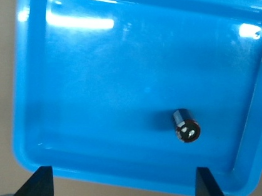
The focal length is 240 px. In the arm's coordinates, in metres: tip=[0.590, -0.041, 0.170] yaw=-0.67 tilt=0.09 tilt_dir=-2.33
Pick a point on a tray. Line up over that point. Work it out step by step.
Tray: at (31, 62)
Spot straight below the gripper: (133, 112)
Error right in the image ≈ -0.124 m
Error up in the image ≈ 0.073 m
Image right, in the arm's axes = (cos(yaw), sin(yaw)) = (cos(-0.67), sin(-0.67)) = (0.784, -0.621)
Image up, in the arm's axes = (-sin(yaw), cos(yaw)) = (0.621, 0.784)
Move = error right × image right + error up × image up = -0.124 × (0.784, -0.621) + 0.073 × (0.621, 0.784) = (-0.052, 0.134) m
Target = tip + move = (0.590, -0.041) + (-0.052, 0.134) = (0.538, 0.093) m
Distance to move = √((-0.052)² + 0.134²) = 0.144 m
Lined up before moving (within 0.02 m)? 0.144 ≥ 0.02, so no
